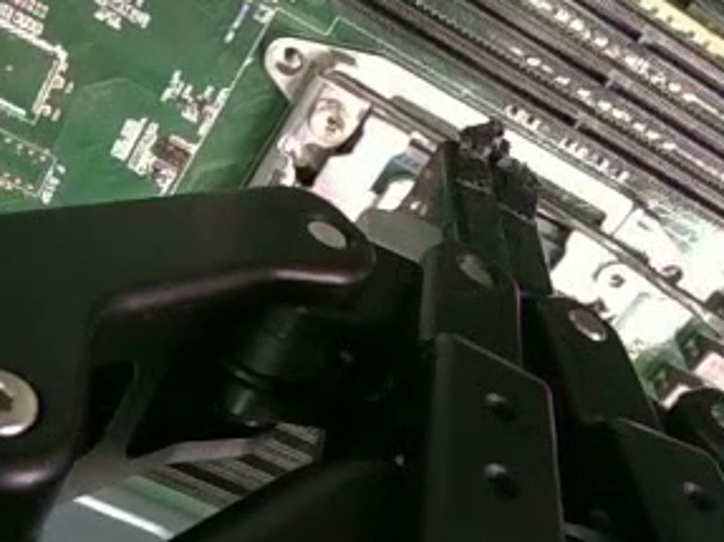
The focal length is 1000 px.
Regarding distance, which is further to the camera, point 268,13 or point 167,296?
point 268,13

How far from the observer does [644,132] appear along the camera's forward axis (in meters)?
0.20

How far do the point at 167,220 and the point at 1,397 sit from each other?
0.03 metres

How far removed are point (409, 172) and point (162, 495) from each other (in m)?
0.11

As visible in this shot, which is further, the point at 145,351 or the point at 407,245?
the point at 407,245

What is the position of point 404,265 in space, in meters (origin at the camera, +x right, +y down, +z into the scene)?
(0.005, -0.001, 0.125)

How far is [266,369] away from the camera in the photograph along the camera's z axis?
11.0 centimetres

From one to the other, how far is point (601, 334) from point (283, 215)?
0.04 meters

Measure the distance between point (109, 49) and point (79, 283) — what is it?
11.5 centimetres

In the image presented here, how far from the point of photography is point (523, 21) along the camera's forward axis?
0.18 metres

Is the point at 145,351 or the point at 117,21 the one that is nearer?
the point at 145,351

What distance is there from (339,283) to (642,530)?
1.59 inches

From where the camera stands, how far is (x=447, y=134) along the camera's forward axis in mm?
197

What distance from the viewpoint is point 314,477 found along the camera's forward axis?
0.290 feet

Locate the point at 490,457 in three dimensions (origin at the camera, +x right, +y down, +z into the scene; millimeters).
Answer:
(11, 16, 86)

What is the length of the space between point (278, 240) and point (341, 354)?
0.049 feet

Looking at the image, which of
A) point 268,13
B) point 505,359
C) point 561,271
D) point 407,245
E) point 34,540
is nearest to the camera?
point 34,540

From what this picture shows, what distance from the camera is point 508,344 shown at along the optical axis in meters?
0.11

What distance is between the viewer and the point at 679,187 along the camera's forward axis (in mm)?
202

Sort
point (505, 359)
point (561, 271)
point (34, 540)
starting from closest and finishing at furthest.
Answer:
point (34, 540), point (505, 359), point (561, 271)

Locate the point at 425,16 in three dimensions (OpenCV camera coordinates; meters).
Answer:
(0.012, -0.047, 0.182)

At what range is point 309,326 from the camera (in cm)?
10.9

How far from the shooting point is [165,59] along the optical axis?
193 millimetres
